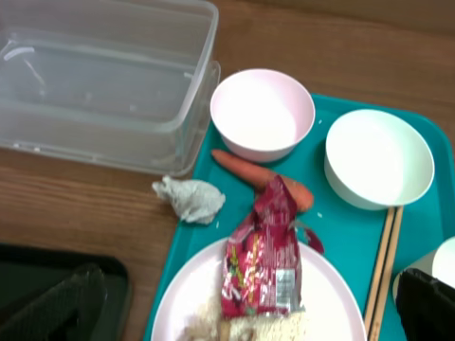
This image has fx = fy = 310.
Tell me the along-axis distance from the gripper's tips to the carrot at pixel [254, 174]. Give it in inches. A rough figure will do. approx. 9 inches
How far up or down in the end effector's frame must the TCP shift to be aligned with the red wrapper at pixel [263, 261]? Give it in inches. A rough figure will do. down by 5 inches
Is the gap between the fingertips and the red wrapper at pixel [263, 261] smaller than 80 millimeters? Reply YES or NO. NO
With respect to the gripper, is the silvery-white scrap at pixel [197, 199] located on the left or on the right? left
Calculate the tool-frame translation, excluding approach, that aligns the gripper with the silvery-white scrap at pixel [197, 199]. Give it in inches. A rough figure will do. left by 2 inches, then down by 3 inches
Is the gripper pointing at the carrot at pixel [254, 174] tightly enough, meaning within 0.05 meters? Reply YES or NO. NO
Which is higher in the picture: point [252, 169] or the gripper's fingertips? point [252, 169]
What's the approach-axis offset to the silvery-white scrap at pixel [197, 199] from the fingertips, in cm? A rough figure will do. approx. 18 centimeters
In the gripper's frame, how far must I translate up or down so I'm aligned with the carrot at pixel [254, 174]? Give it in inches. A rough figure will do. down by 3 inches
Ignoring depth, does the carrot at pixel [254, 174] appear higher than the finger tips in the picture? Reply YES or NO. YES
